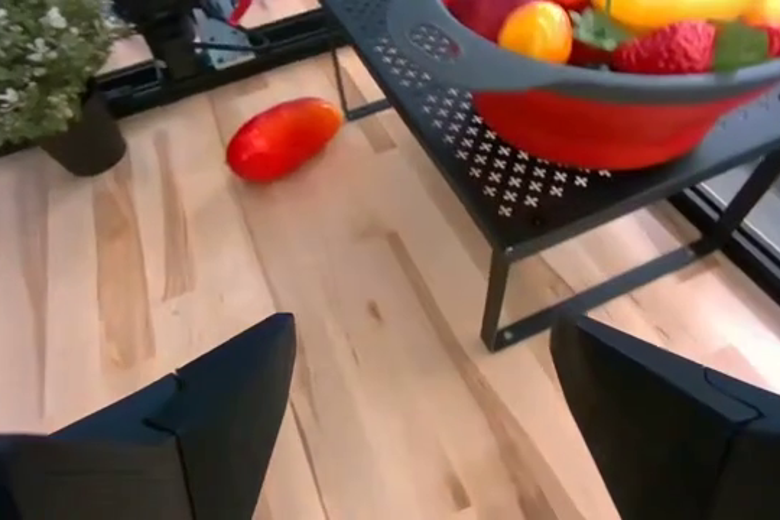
Prompt: In this wrist-camera shot, is the plant to the right or the left of the red fruit @ 291,130? Answer in JSON.
Response: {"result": "left"}

Prompt: The red fruit @ 291,130 won't move. To reach it, does the plant go up or down in the image? Answer in JSON.
Response: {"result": "down"}

Prompt: If the gripper were moved 0.21 metres forward, would its fingertips pass beyond the plant? Answer in JSON.
Response: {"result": false}

Prompt: Would the fingertips move past the red fruit @ 291,130 with the gripper advancing 0.2 metres? Answer in JSON.
Response: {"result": false}

